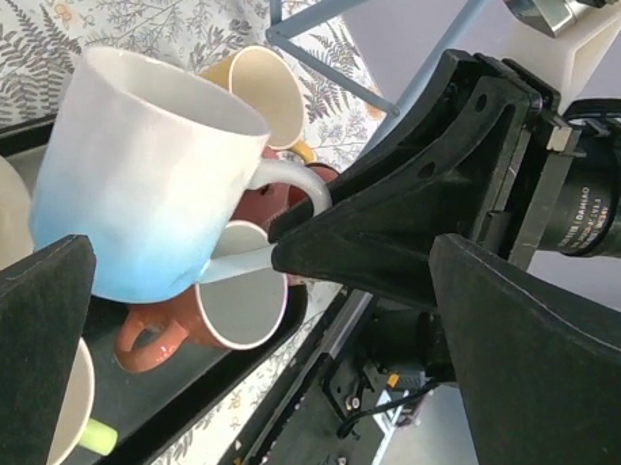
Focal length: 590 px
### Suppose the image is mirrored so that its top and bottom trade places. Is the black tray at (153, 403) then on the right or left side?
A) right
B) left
B

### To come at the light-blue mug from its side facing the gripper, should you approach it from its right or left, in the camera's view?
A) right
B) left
A

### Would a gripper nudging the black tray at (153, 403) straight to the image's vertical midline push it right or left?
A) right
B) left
A

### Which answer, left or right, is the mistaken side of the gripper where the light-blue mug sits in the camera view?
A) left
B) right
B

